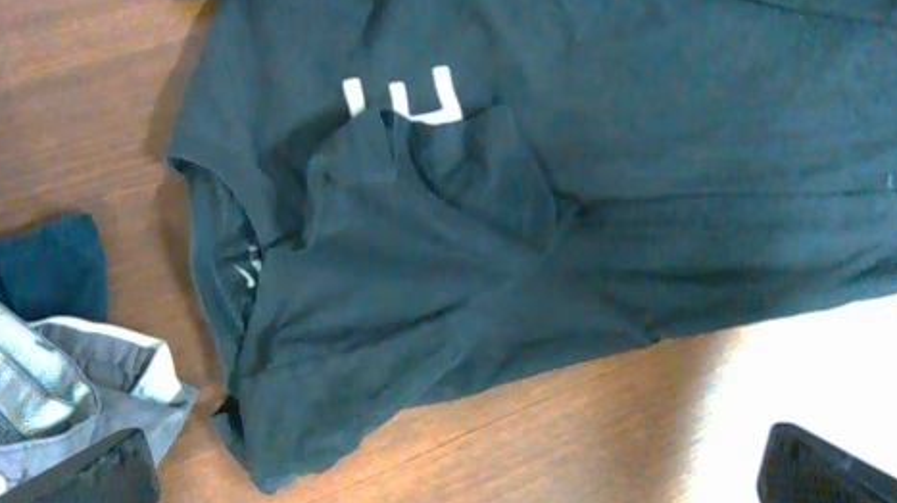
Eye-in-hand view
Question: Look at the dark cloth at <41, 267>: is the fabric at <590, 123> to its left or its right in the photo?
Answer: right

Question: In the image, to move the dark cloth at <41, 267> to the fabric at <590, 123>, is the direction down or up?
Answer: up

